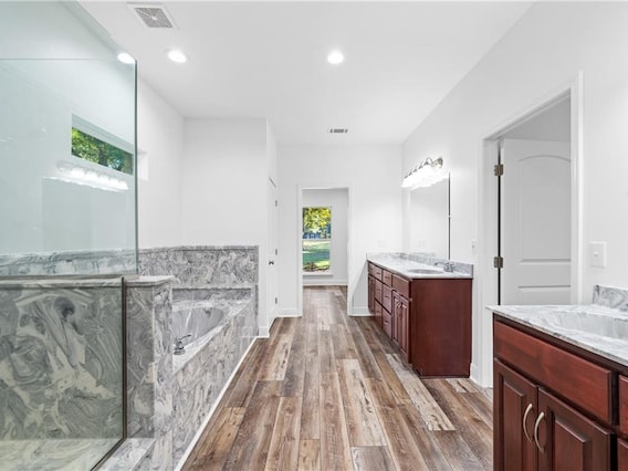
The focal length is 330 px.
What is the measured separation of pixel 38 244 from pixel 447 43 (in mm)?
2781

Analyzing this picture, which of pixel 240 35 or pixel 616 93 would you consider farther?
pixel 240 35

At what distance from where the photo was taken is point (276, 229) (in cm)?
494

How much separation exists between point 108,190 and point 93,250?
298mm

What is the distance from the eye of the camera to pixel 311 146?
5.10m

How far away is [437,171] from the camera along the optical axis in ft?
11.9

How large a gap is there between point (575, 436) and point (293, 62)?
9.38ft

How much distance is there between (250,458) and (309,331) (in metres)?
2.45

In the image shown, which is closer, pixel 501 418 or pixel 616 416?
pixel 616 416

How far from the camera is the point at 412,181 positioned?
4.32m

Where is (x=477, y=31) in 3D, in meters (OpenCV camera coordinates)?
(1.14, -1.43, 2.26)

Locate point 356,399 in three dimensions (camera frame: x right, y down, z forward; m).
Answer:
(0.32, 1.24, 2.45)

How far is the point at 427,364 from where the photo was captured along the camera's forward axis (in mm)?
2859

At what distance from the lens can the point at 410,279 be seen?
2.92 meters

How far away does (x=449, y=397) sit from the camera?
2483mm

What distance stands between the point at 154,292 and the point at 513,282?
8.45ft

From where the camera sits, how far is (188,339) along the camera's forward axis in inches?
122

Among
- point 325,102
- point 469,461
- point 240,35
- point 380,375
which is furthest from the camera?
point 325,102

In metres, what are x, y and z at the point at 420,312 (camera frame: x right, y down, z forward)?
(0.95, 0.69, 2.88)

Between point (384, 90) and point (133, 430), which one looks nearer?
point (133, 430)

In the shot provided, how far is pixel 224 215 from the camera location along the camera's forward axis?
409cm

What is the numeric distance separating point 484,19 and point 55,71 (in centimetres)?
250

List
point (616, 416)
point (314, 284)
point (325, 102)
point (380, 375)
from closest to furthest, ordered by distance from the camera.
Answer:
1. point (616, 416)
2. point (380, 375)
3. point (325, 102)
4. point (314, 284)
